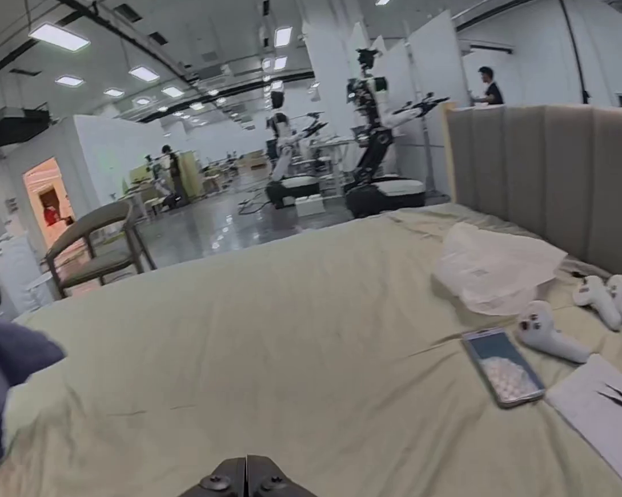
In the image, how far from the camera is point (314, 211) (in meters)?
3.675

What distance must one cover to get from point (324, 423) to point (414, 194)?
2.614 metres

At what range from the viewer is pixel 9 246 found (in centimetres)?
216.0

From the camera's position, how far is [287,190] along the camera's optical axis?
417.6cm

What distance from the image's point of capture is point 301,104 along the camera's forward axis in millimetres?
7280

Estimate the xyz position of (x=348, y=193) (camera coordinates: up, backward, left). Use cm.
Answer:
(49.0, -286.2, -33.1)

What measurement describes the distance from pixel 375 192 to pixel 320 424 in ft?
8.186

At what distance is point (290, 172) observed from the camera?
15.186ft

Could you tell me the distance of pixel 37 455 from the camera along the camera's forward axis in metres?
0.301

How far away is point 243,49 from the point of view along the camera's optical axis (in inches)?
282.21

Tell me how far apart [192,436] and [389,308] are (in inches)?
15.68

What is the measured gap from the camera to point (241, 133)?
7293mm

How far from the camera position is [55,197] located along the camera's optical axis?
19.549 feet

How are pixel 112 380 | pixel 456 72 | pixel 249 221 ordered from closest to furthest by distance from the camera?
pixel 112 380 → pixel 456 72 → pixel 249 221

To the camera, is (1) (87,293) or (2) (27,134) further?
(2) (27,134)

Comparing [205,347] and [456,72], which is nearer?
[205,347]

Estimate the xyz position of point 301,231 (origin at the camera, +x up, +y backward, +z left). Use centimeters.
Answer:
(16.6, -314.8, 8.5)

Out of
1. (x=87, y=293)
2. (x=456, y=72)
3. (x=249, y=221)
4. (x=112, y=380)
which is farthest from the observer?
(x=249, y=221)

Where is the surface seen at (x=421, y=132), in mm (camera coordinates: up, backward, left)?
(1345, -3513, -1268)

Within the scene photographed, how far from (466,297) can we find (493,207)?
60.1cm

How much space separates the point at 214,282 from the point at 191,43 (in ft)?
27.948

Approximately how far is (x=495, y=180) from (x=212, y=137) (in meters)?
7.335

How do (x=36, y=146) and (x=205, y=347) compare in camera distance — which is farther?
(x=36, y=146)
